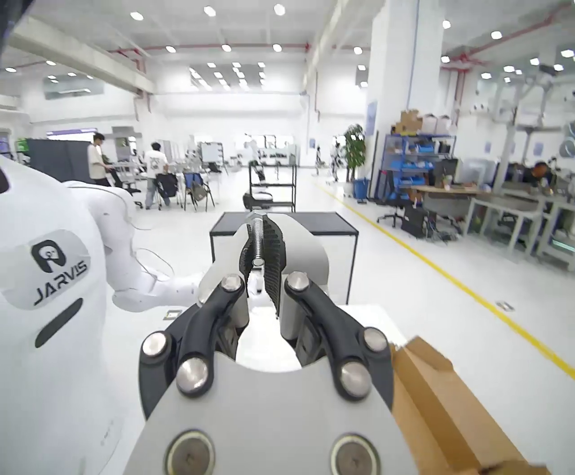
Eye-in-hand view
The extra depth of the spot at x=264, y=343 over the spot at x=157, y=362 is 0.63 m.
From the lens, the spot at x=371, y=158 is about 4.90 m away.
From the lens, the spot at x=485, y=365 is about 1.31 m away.
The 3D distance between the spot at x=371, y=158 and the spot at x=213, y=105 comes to 5.00 m.
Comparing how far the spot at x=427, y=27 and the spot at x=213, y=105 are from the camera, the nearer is the spot at x=427, y=27.
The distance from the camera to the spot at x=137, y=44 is 5.51 m.
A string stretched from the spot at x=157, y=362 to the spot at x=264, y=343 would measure 0.71 m.
